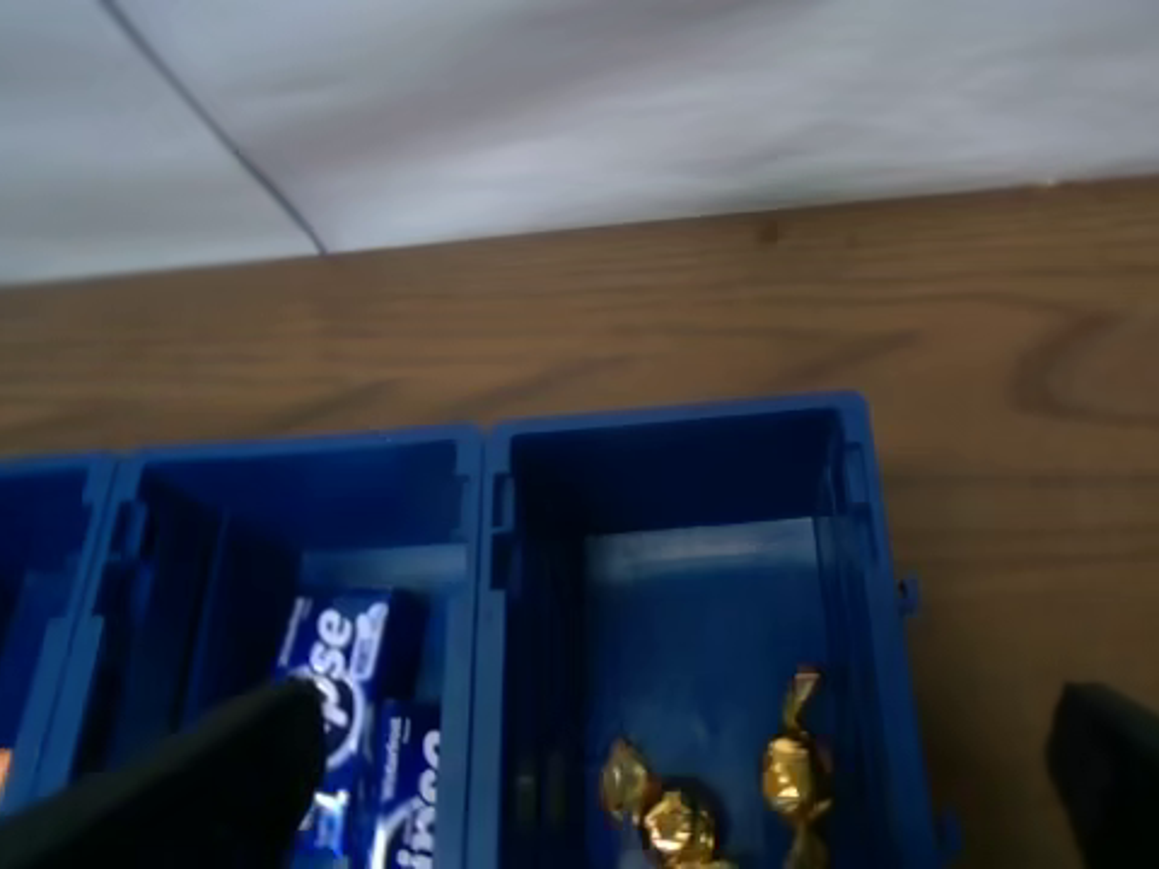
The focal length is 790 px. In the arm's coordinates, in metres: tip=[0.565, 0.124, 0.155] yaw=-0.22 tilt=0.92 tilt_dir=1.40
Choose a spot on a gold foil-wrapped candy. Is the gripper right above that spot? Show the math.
Gold foil-wrapped candy: pixel (793, 780)
Spot straight below the gripper: (734, 752)
Error right in the image ≈ 0.018 m
Error up in the image ≈ -0.007 m
Image right, in the arm's axes = (cos(yaw), sin(yaw)) = (cos(-0.22), sin(-0.22)) = (0.976, -0.218)
Image up, in the arm's axes = (-sin(yaw), cos(yaw)) = (0.218, 0.976)
Move = error right × image right + error up × image up = 0.018 × (0.976, -0.218) + (-0.007) × (0.218, 0.976) = (0.016, -0.011) m
Target = tip + move = (0.565, 0.124) + (0.016, -0.011) = (0.581, 0.113) m
Distance to move = √(0.016² + (-0.011)²) = 0.019 m
Lined up (within 0.02 m)? 0.019 < 0.02, so yes
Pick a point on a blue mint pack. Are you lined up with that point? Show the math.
Blue mint pack: pixel (353, 628)
Spot straight below the gripper: (734, 752)
Error right in the image ≈ -0.115 m
Error up in the image ≈ 0.032 m
Image right, in the arm's axes = (cos(yaw), sin(yaw)) = (cos(-0.22), sin(-0.22)) = (0.976, -0.218)
Image up, in the arm's axes = (-sin(yaw), cos(yaw)) = (0.218, 0.976)
Move = error right × image right + error up × image up = -0.115 × (0.976, -0.218) + 0.032 × (0.218, 0.976) = (-0.105, 0.056) m
Target = tip + move = (0.565, 0.124) + (-0.105, 0.056) = (0.460, 0.180) m
Distance to move = √((-0.105)² + 0.056²) = 0.119 m
Lined up (within 0.02 m)? 0.119 ≥ 0.02, so no
